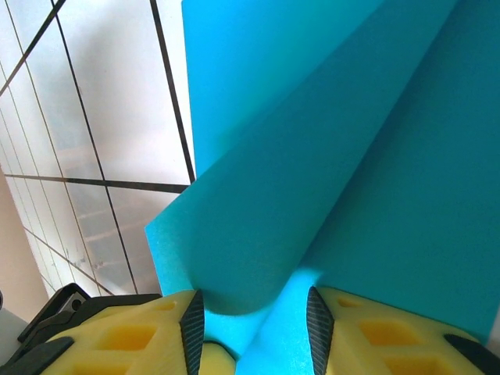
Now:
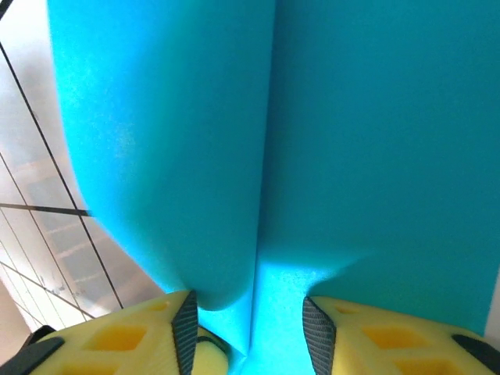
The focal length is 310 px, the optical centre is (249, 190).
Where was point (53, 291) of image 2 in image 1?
[75, 264]
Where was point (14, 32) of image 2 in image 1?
[75, 17]
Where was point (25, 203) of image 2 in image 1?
[62, 175]
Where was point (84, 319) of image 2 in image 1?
[99, 293]
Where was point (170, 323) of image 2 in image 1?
on the gripper
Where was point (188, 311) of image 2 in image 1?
on the gripper
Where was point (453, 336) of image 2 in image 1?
on the gripper
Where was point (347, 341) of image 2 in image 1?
on the gripper
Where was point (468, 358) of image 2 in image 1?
on the gripper
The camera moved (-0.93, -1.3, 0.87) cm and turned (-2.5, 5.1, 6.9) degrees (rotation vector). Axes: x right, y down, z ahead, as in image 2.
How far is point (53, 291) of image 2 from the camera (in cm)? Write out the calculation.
In image 1: (75, 264)
Lens distortion: small
Corrected for the turn = (75, 264) rotated by (2.5, -5.1, -6.9) degrees = (49, 276)
Disparity in y = 276 - 291 = -15 px
Pixels from centre = 276 - 190 = 86 px
Depth = (focal length × move down - pixels from centre × move ahead) / disparity = (310 × (-1.3) - 86 × 0.87) / (-15) = (-403 - 74.82) / (-15) = -477.82 / (-15) = 31.9 cm
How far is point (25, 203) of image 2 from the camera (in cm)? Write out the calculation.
In image 1: (62, 175)
Lens distortion: small
Corrected for the turn = (62, 175) rotated by (2.5, -5.1, -6.9) degrees = (21, 186)
Disparity in y = 186 - 203 = -17 px
Pixels from centre = 186 - 190 = -4 px
Depth = (focal length × move down - pixels from centre × move ahead) / disparity = (310 × (-1.3) - (-4) × 0.87) / (-17) = (-403 - (-3.48)) / (-17) = -399.52 / (-17) = 23.5 cm
